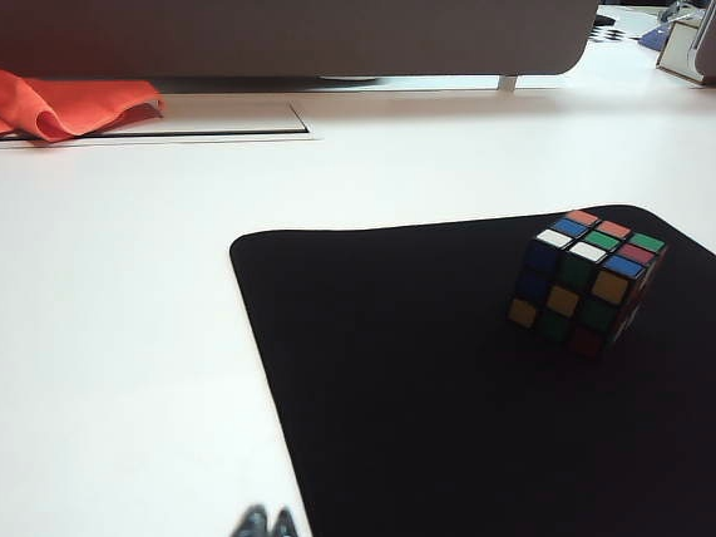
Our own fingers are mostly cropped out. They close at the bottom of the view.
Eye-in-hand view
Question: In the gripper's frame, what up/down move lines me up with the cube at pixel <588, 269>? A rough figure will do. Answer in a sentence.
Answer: The up/down offset of the cube at pixel <588, 269> from the tool axis, in the tool frame, is 5 centimetres down.

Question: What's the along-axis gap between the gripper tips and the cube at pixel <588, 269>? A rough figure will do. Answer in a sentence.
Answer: Projected onto the approach axis, the distance from the fingertips to the cube at pixel <588, 269> comes to 21 centimetres.

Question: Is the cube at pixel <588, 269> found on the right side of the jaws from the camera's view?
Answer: yes

